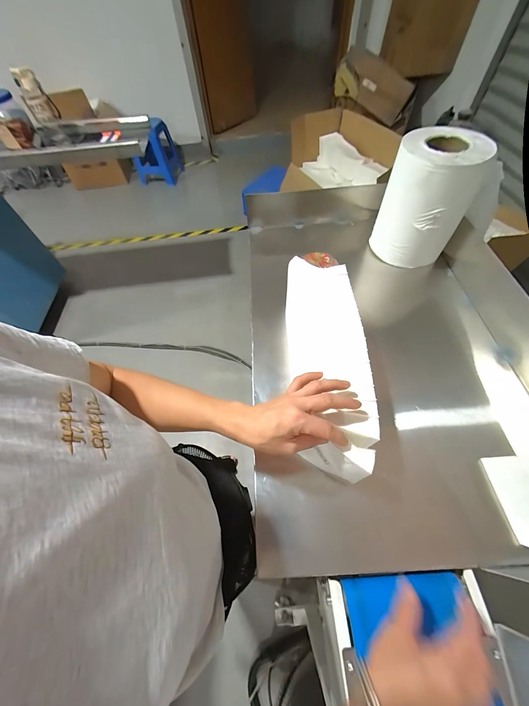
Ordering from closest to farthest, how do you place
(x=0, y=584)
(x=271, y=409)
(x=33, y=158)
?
(x=0, y=584) < (x=271, y=409) < (x=33, y=158)

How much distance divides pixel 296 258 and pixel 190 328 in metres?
1.682

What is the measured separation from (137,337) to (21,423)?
2085 millimetres

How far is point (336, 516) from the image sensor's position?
0.399 m

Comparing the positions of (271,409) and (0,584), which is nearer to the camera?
(0,584)

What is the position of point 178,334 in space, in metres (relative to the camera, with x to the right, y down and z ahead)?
(-0.688, -0.150, 2.096)

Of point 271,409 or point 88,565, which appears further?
point 271,409

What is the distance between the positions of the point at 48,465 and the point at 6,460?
2.2 centimetres

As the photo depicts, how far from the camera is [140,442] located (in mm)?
234

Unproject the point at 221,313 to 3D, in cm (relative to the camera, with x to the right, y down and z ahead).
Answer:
(-32.4, -29.7, 198.9)

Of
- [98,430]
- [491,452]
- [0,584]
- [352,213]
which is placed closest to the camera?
[0,584]

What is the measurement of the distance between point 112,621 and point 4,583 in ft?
0.223

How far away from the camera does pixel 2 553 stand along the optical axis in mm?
130

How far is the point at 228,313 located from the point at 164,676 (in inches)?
74.75

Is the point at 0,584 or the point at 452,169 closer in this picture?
the point at 0,584

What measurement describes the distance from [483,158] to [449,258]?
22.2 cm

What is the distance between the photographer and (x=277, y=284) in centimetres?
100.7

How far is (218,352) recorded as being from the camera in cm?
160.0

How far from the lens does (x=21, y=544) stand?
137mm

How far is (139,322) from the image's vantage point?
2067 millimetres

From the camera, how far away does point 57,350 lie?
0.264m

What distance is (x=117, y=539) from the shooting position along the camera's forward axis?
178 mm

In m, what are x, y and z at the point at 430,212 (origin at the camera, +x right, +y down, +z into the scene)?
(0.347, -0.294, 0.548)
